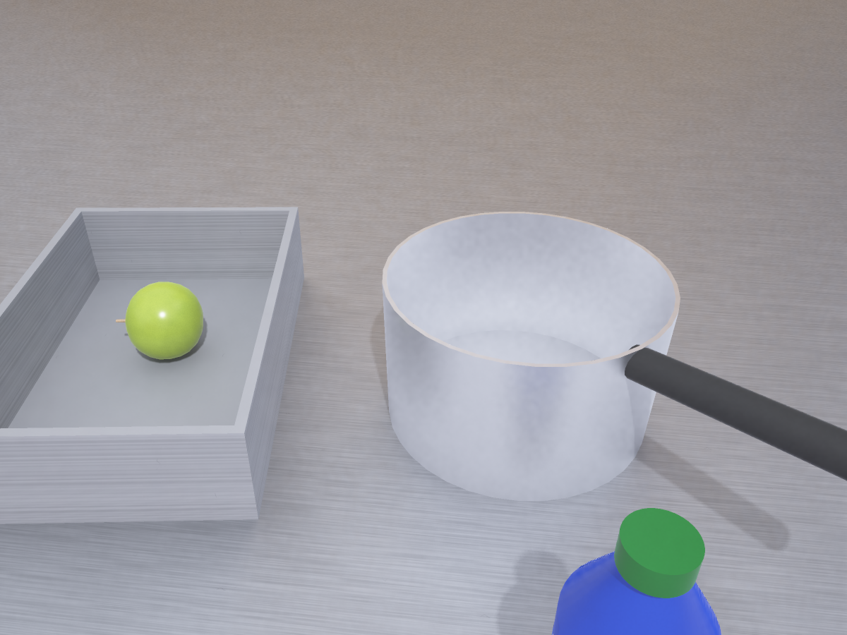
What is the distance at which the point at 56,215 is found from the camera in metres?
0.832

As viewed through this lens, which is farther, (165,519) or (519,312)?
(519,312)

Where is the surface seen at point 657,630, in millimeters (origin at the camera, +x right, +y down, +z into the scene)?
(85, 113, 271)

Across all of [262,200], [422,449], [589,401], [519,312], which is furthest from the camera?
[262,200]

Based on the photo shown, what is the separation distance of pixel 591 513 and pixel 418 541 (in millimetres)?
115

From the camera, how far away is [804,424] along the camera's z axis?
14.40 inches

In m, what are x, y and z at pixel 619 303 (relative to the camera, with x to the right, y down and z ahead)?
(0.152, -0.011, 0.584)

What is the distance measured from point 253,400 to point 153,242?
0.294m

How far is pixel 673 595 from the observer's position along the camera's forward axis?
266mm

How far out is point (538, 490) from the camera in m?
0.491

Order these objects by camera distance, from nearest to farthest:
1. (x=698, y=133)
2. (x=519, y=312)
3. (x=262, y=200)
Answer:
(x=519, y=312) → (x=262, y=200) → (x=698, y=133)

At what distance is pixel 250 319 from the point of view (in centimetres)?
66.4

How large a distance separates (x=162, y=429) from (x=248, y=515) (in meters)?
0.083

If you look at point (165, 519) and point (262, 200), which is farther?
point (262, 200)

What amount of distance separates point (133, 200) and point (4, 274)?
180mm

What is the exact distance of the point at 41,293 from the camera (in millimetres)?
598

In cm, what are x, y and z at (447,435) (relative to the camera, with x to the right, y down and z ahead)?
(1.6, 7.6, 48.5)

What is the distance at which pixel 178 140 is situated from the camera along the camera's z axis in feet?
3.347

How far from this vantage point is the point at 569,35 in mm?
1518

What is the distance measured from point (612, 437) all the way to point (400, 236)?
0.386m

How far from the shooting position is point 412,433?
515 millimetres

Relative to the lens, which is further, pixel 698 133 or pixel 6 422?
pixel 698 133

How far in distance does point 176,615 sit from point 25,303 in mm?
284
